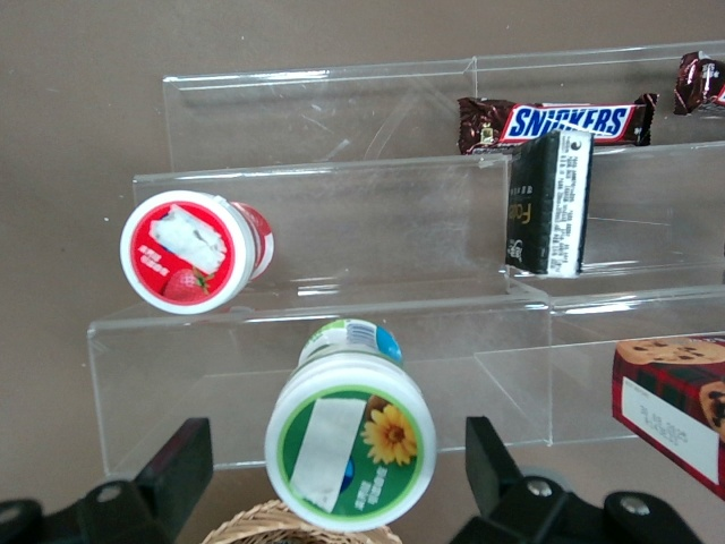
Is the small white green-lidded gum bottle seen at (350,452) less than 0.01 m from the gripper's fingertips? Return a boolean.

False

